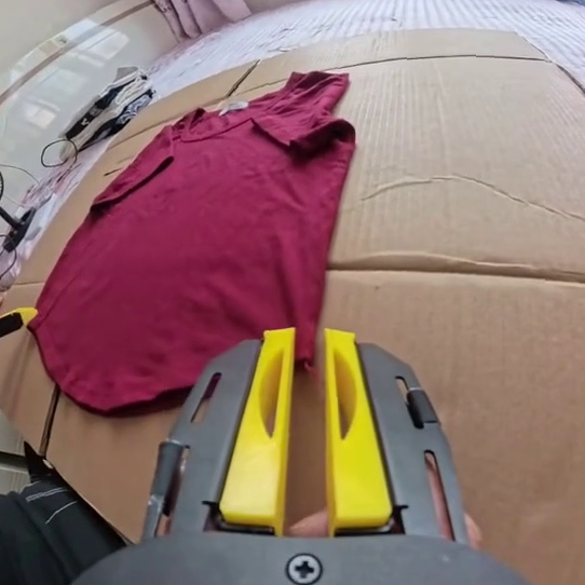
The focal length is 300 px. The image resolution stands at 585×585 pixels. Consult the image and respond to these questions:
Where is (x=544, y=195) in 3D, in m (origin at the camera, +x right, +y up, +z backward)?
(0.300, 0.128, -0.286)

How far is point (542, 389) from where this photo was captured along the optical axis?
19.5 cm

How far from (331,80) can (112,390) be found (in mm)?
752

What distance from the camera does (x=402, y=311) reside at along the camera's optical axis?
284 mm

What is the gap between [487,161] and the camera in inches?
13.69

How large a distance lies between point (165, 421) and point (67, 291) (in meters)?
0.450

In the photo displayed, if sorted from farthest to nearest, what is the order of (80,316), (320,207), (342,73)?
(342,73) > (80,316) > (320,207)

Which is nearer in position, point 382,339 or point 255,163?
point 382,339

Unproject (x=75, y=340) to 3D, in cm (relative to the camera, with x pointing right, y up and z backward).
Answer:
(-40.2, -7.6, -47.4)

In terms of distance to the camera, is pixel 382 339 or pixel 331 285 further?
pixel 331 285

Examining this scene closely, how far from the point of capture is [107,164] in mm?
1002

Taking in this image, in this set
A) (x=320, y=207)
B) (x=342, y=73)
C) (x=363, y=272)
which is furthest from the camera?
(x=342, y=73)

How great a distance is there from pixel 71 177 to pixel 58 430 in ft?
4.328

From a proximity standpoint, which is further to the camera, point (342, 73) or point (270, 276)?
point (342, 73)

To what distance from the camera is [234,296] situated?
0.365 meters

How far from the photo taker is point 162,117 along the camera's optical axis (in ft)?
3.417

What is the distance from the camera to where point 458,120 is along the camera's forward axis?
0.420 metres

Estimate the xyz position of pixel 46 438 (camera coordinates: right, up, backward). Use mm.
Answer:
(-463, -252, -412)

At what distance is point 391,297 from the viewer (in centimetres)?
29.6

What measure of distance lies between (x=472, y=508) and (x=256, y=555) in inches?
8.93

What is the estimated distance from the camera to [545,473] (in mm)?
160

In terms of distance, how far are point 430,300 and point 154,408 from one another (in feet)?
1.116

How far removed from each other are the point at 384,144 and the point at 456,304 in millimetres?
298
